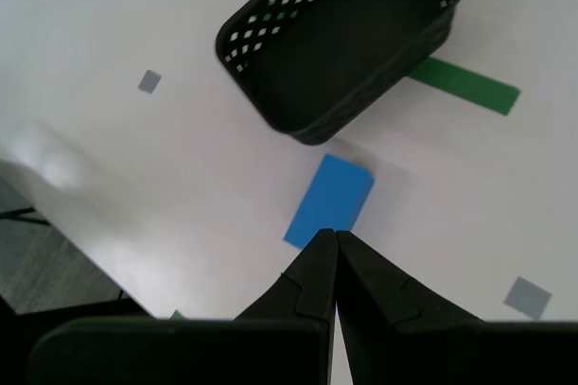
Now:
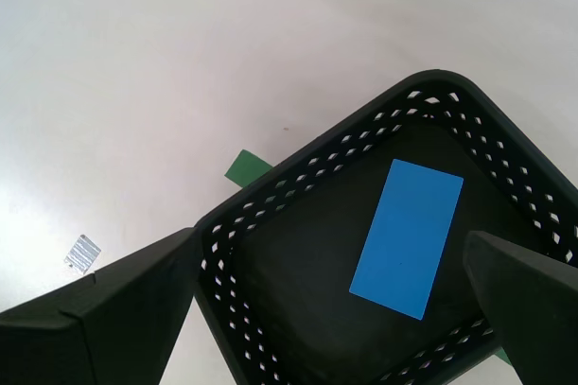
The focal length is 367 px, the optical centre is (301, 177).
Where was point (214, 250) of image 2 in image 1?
[234, 55]
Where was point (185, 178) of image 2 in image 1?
[212, 27]
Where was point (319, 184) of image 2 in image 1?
[302, 12]
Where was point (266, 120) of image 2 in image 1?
out of view
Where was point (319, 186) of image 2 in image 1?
[301, 14]
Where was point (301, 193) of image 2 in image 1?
[289, 18]
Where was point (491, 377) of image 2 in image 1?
[414, 103]
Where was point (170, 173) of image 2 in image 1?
[202, 26]
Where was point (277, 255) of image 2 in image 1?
[276, 62]
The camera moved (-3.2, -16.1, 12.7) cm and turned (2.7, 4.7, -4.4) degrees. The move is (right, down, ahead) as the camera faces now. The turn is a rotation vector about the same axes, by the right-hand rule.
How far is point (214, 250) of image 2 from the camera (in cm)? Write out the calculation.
In image 1: (234, 55)
Lens distortion: small
Corrected for the turn = (234, 55) rotated by (-2.7, -4.7, 4.4) degrees = (213, 66)
Shift in y = 66 - 250 = -184 px
Pixels from centre = 66 - 177 = -111 px
Depth = (focal length * move down - pixels from centre * move ahead) / shift = (367 * (-16.1) - (-111) * 12.7) / (-184) = (-5908.7 - (-1409.7)) / (-184) = -4499 / (-184) = 24.5 cm
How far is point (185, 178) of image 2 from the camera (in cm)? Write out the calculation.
In image 1: (212, 27)
Lens distortion: small
Corrected for the turn = (212, 27) rotated by (-2.7, -4.7, 4.4) degrees = (193, 36)
Shift in y = 36 - 178 = -142 px
Pixels from centre = 36 - 177 = -141 px
Depth = (focal length * move down - pixels from centre * move ahead) / shift = (367 * (-16.1) - (-141) * 12.7) / (-142) = (-5908.7 - (-1790.7)) / (-142) = -4118 / (-142) = 29.0 cm
